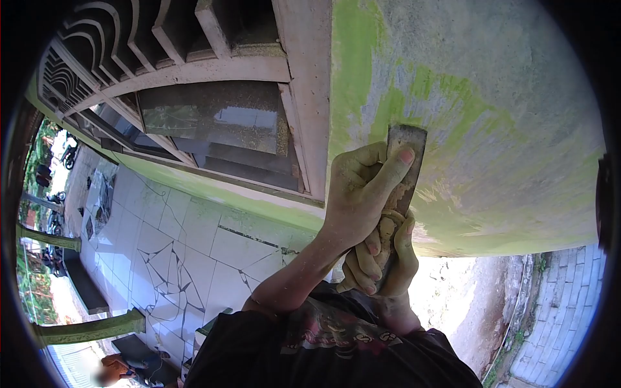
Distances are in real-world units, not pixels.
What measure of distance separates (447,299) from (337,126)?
2810 mm

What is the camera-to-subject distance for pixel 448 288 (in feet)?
6.366

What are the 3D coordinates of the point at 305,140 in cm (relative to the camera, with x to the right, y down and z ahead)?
(-0.4, -9.6, 29.2)

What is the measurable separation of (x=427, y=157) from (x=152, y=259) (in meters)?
3.022

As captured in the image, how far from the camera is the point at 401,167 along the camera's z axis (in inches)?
6.26

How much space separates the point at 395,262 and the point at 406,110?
0.152m

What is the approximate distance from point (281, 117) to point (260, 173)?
352 millimetres

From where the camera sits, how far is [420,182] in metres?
0.255

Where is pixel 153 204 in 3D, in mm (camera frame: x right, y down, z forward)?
(-2253, 3, 2230)

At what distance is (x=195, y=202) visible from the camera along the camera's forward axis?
2.140m

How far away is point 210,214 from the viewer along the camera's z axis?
2.116m

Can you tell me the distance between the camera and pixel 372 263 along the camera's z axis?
7.59 inches

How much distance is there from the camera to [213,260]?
200.2 centimetres

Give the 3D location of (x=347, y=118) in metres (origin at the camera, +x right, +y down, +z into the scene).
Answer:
(0.038, -0.082, 0.176)

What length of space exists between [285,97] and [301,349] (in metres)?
0.311

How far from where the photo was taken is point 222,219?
82.87 inches

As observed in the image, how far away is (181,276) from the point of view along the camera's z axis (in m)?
1.986

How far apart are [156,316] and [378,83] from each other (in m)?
3.351
